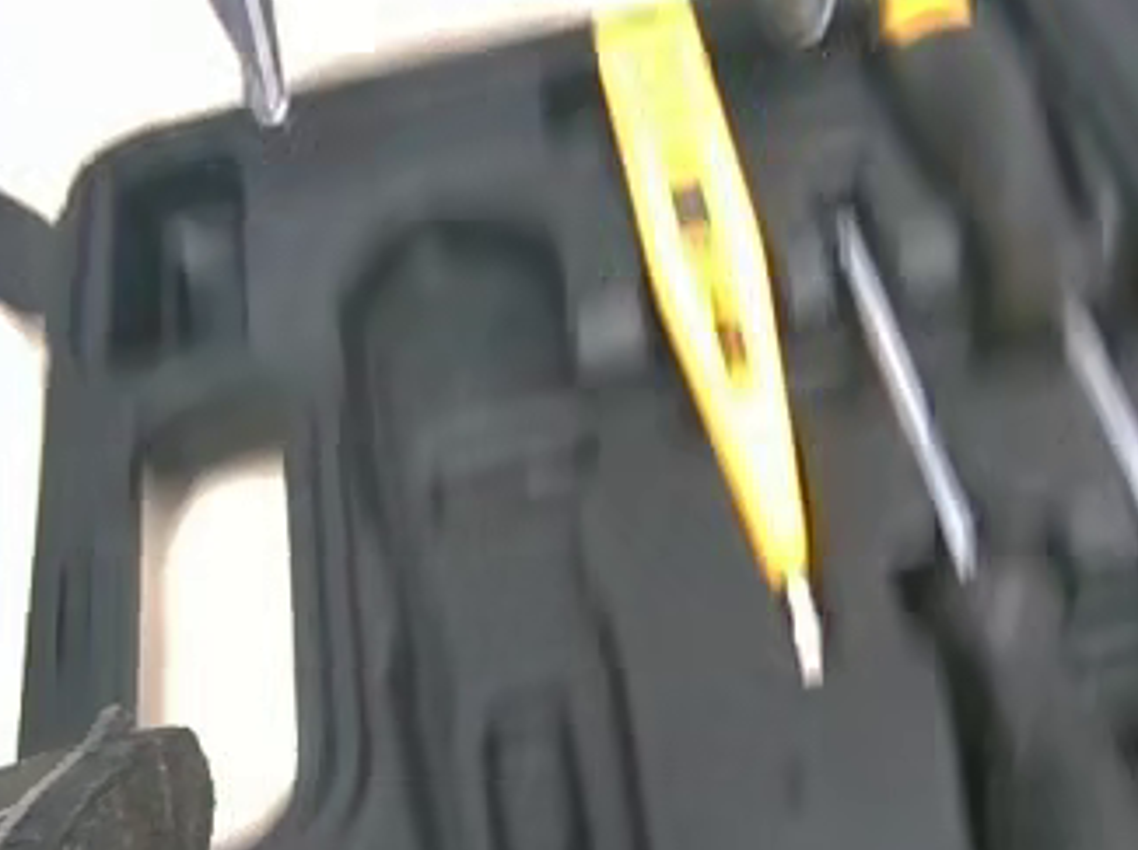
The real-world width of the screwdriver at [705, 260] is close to 16 mm.
